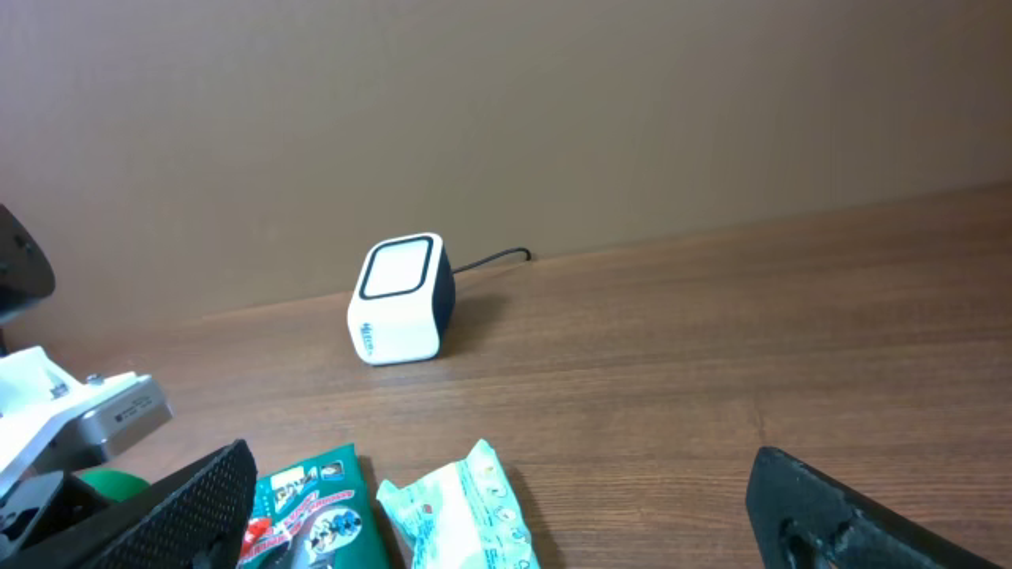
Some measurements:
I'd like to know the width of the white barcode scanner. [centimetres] The estimated width of the white barcode scanner is 10.3 centimeters.
